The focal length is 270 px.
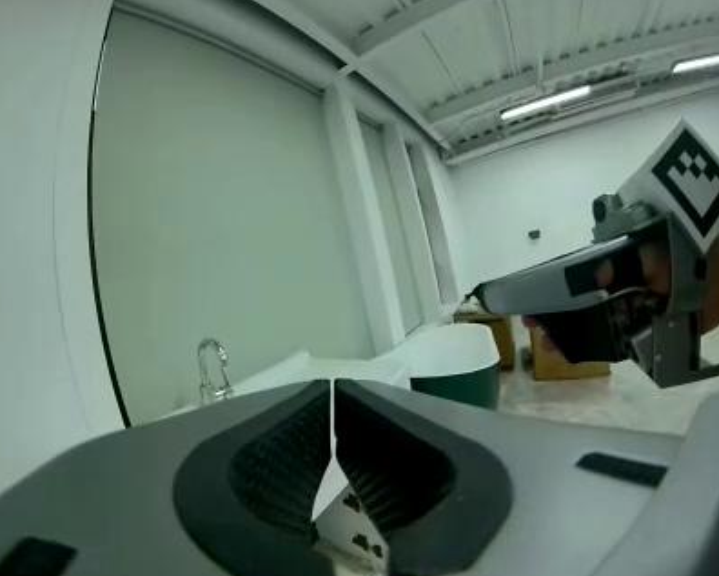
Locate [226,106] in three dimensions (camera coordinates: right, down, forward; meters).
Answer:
(-0.659, -0.900, 1.085)

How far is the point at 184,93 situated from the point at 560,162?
4954 millimetres

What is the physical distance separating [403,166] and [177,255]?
7.789 feet

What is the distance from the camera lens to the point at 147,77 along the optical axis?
738 mm

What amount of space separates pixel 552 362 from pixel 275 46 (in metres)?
2.86

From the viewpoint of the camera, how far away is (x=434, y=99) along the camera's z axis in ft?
8.98

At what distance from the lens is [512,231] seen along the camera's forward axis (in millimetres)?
4184

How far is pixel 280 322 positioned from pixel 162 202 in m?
0.75

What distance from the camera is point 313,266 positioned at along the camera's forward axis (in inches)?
60.45

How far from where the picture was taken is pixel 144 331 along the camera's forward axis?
0.76 m

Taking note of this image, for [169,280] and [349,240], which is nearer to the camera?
[169,280]

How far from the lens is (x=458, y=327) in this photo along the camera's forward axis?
80.67 inches

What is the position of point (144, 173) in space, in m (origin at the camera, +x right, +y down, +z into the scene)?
(-0.787, -0.404, 0.770)

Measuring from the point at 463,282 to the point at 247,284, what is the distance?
3.29m

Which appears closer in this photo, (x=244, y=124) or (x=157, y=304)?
(x=157, y=304)

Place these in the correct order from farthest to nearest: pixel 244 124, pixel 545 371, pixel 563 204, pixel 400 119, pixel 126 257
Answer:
pixel 563 204
pixel 400 119
pixel 545 371
pixel 244 124
pixel 126 257

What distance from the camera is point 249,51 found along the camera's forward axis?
3.823 ft

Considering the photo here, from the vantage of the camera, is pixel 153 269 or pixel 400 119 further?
pixel 400 119

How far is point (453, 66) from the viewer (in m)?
2.14

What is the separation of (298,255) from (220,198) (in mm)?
517

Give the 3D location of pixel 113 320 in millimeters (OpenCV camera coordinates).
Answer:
(-771, 128, 679)

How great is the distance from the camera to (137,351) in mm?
736

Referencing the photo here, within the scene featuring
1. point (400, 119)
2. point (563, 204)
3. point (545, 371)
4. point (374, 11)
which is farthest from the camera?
point (563, 204)
